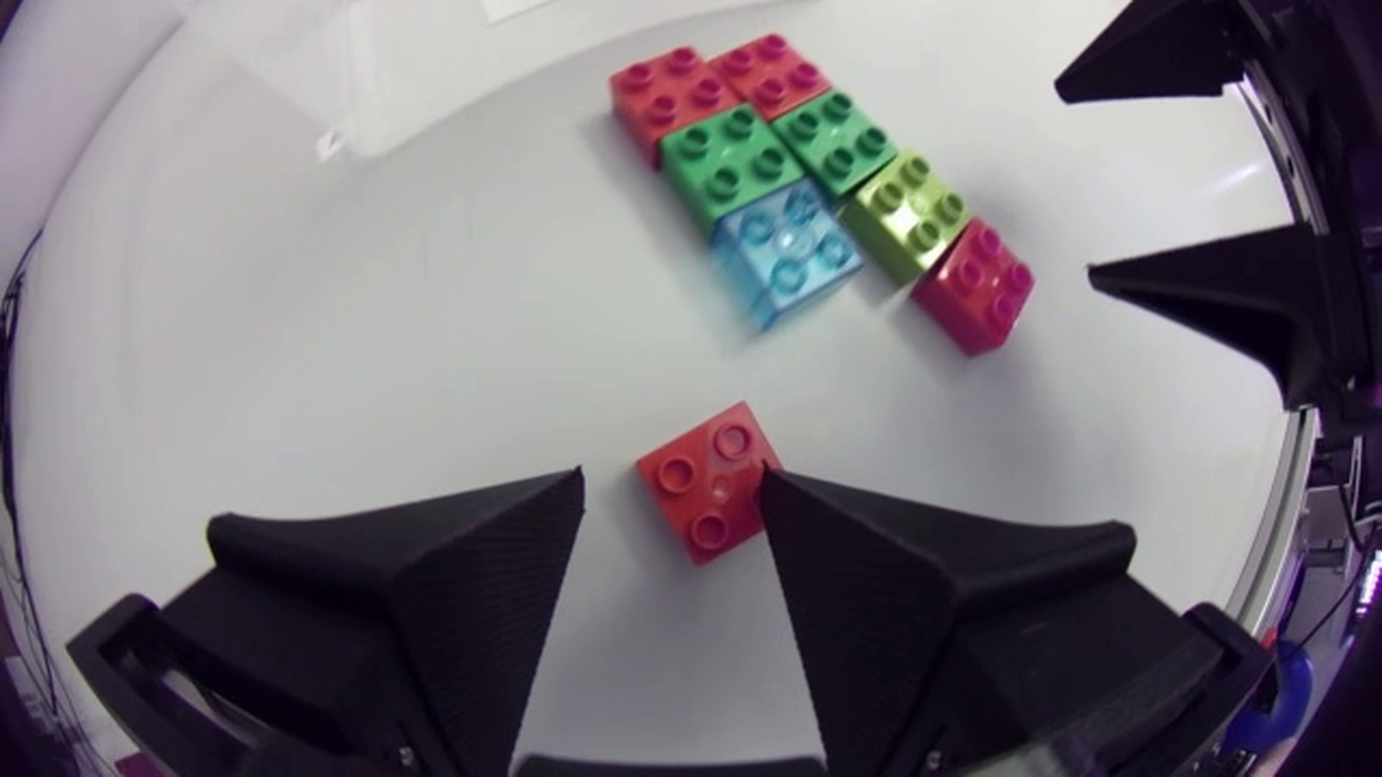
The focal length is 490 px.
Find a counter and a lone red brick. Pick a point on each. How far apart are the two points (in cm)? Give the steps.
Counter: at (324, 324), depth ≈ 14.3 cm
Lone red brick: at (709, 480), depth ≈ 11.7 cm
Offset in the image plane ≈ 13.9 cm
Depth offset = 14.3 − 11.7 = 2.6 cm
Distance = √(offset in the image plane² + depth offset²) = √(13.9² + 2.6²) = 14.1 cm
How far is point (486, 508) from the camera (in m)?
0.067
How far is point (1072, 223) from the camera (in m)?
0.156
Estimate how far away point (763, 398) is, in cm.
14.1
